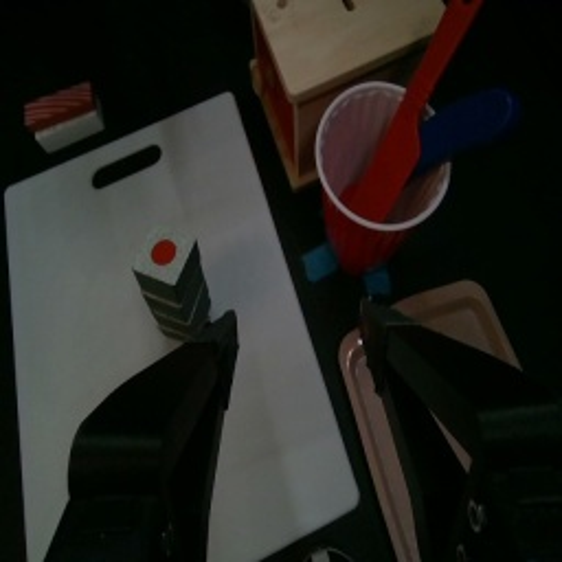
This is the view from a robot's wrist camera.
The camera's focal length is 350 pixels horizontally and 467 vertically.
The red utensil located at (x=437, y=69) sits 250 mm from the camera.
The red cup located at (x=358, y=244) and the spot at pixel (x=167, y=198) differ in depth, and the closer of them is the red cup located at (x=358, y=244).
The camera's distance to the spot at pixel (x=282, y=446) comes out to 310 mm.
